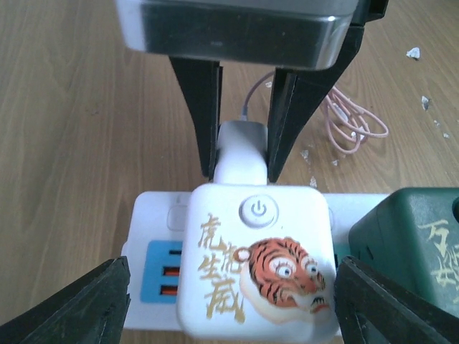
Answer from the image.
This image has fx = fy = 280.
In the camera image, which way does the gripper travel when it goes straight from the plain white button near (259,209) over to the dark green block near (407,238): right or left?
right
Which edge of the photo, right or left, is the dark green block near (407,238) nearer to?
right
